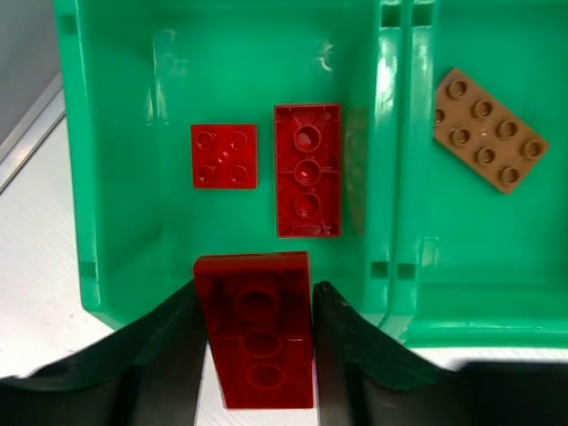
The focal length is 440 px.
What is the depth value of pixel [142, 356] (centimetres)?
It's 8.1cm away.
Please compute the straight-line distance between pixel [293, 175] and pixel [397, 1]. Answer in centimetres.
About 9.1cm.
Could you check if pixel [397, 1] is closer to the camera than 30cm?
Yes.
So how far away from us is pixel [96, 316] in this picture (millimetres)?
Roughly 178mm.
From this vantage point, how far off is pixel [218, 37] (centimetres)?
Looks like 22.5cm.
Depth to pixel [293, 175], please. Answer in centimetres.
Roughly 21.6cm.
